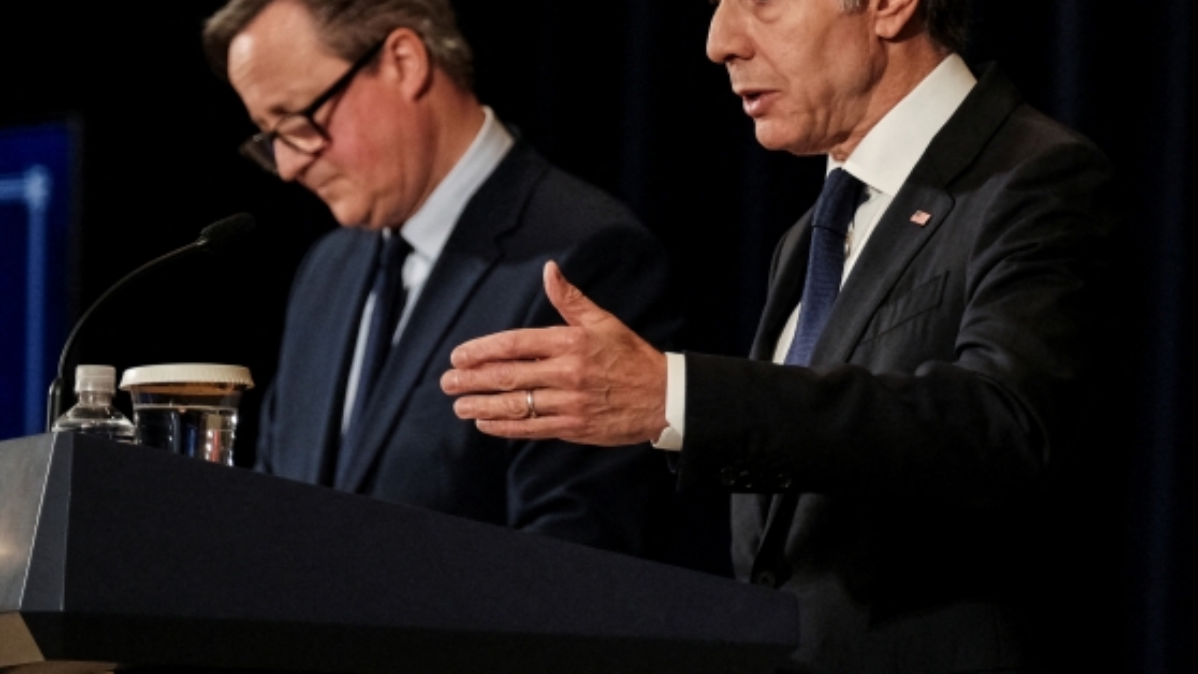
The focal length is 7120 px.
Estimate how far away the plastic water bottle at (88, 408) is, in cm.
527.3
